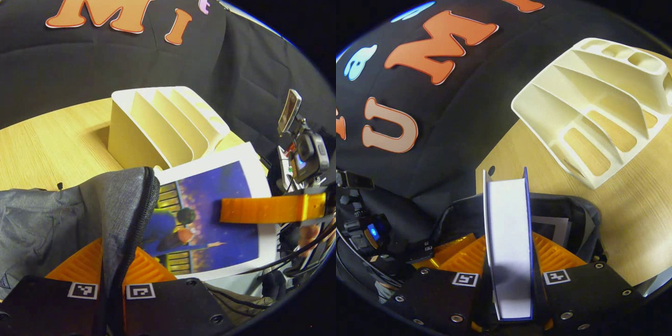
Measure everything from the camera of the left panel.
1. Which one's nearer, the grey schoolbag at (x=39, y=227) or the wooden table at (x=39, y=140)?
The nearer one is the grey schoolbag.
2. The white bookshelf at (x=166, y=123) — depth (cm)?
Close to 39.0 cm.
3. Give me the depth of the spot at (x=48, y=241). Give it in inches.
It's 8.7 in away.
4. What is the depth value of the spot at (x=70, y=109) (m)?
That's 0.544 m.
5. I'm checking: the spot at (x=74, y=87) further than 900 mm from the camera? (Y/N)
N.
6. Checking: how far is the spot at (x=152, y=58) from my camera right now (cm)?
57.0 cm, roughly.
